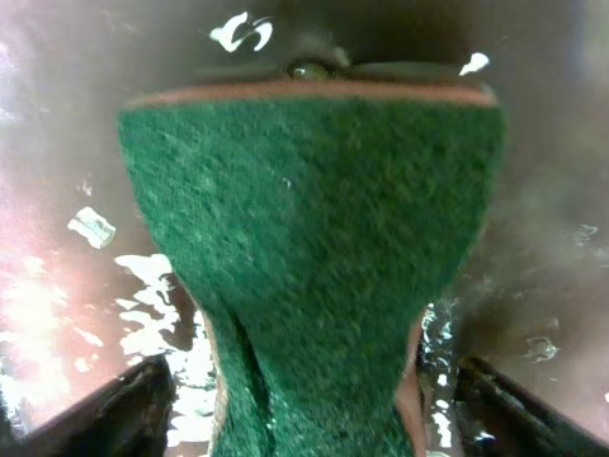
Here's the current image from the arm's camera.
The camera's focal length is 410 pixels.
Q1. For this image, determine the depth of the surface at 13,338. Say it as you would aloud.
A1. One hundred nine millimetres.

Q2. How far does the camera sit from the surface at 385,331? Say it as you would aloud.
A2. Seventy-one millimetres.

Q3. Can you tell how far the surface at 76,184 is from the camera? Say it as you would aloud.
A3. Ninety-one millimetres.

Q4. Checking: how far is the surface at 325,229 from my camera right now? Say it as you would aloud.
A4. Sixty-four millimetres.

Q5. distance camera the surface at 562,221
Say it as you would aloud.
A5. Eighty-three millimetres.

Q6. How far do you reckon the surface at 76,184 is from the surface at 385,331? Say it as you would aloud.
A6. Seventy-two millimetres.

